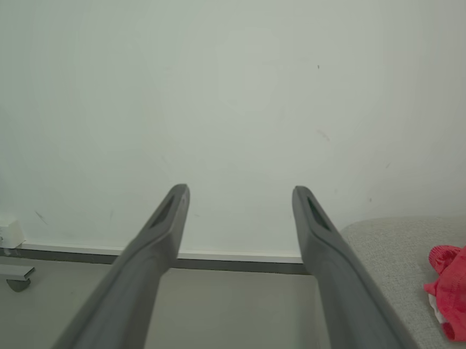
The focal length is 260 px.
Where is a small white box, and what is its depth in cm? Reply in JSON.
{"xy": [4, 228], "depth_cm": 83.6}
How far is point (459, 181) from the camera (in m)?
0.64
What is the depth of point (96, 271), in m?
0.85
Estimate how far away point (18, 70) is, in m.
0.68
